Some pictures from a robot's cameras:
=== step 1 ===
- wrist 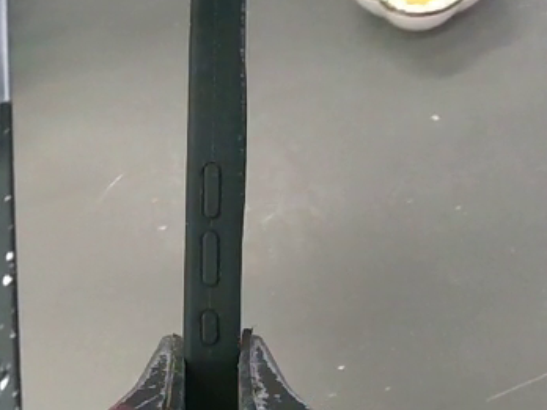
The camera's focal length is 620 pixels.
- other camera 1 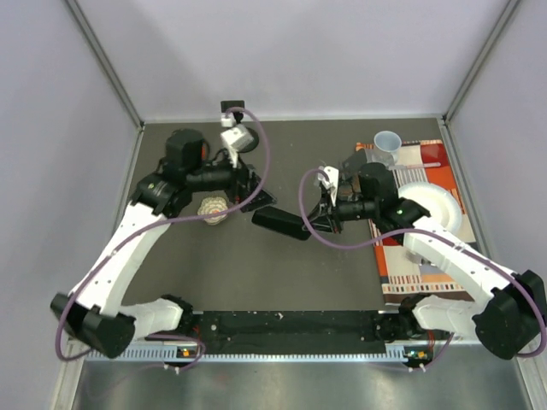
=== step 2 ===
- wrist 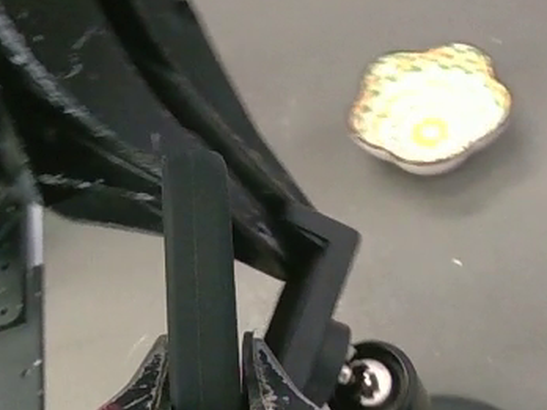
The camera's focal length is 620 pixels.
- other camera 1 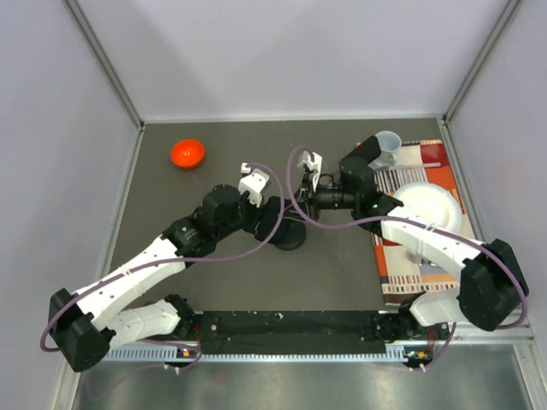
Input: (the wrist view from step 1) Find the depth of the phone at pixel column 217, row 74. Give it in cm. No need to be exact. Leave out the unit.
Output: 13
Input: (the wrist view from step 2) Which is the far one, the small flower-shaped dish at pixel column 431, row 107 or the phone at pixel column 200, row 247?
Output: small flower-shaped dish
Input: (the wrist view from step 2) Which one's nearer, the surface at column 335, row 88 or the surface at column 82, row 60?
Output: surface at column 82, row 60
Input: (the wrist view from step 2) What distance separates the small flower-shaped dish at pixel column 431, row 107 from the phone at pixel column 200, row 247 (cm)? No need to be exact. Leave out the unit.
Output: 36
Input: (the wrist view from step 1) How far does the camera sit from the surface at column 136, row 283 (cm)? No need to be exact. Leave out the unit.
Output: 38
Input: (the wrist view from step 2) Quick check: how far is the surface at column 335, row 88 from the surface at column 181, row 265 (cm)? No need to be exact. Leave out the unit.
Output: 39
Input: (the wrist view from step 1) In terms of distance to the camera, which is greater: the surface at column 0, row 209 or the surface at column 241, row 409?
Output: surface at column 0, row 209
